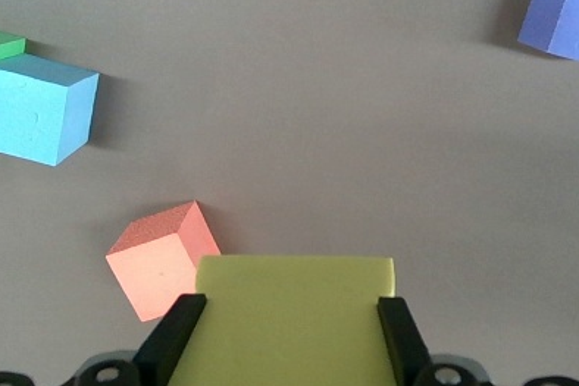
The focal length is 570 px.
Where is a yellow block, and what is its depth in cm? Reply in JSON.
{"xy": [285, 345], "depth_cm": 14.5}
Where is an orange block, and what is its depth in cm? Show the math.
Location: (162, 260)
Edge pixels: (119, 283), (212, 236)
Size in pixels = √((212 - 119)² + (283 - 236)²) = 104 px
Physical size ≈ 8.1 cm
Depth = focal length · physical size / size in pixels = 570 · 8.1 / 104 = 44.4 cm
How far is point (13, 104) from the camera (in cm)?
38.8
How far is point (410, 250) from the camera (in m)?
0.492
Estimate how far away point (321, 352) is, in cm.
14.3
